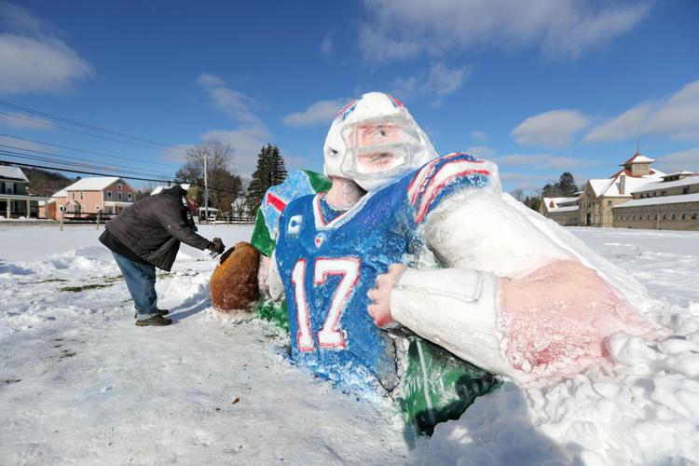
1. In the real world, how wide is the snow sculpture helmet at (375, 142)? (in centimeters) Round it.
70
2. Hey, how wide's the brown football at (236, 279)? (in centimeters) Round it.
45
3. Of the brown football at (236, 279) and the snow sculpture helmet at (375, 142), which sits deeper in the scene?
brown football
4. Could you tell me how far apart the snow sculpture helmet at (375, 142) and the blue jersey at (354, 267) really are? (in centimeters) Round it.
85
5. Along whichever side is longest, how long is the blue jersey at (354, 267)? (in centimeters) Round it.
167
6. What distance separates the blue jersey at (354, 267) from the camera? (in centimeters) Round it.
274
